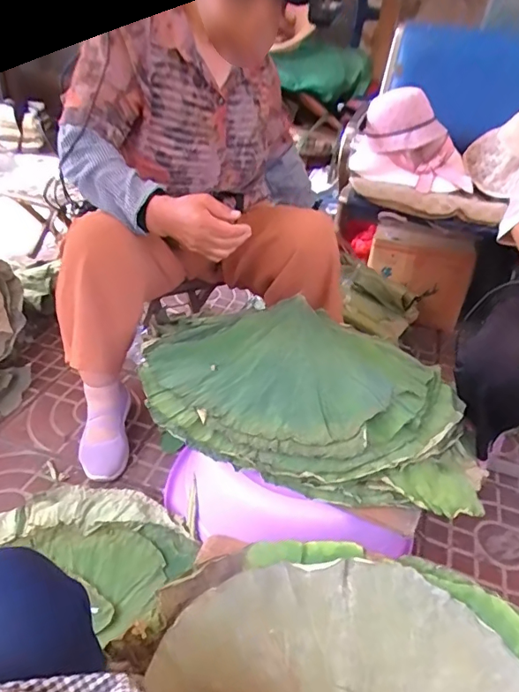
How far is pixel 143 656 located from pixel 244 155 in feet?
3.077

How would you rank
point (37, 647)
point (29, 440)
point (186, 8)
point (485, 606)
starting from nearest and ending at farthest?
1. point (37, 647)
2. point (485, 606)
3. point (186, 8)
4. point (29, 440)

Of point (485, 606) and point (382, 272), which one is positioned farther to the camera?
point (382, 272)

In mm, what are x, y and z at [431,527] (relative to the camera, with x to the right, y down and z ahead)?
(345, 365, 992)

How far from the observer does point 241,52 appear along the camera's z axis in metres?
1.017

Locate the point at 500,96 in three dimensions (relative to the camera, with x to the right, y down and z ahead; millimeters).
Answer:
(839, -870, 1722)

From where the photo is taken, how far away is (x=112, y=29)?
942 millimetres

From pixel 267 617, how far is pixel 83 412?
0.799m

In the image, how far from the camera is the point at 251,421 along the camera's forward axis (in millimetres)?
780

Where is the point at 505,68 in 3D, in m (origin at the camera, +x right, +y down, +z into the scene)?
(0.836, -0.944, 1.679)

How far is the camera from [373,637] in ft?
1.661

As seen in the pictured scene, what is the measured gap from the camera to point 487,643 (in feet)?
1.689

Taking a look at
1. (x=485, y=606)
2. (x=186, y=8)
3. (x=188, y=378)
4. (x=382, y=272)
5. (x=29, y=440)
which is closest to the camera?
(x=485, y=606)

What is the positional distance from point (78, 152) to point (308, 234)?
458 millimetres

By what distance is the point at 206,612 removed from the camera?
0.507 metres

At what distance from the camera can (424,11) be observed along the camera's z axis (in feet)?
7.360

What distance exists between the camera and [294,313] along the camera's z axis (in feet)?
3.089

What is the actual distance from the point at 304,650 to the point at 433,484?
0.363 metres

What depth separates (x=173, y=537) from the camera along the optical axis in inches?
33.90

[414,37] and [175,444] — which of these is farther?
[414,37]

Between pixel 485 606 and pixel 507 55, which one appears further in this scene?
pixel 507 55

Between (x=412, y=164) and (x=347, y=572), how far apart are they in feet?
4.222

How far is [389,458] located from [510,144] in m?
1.103
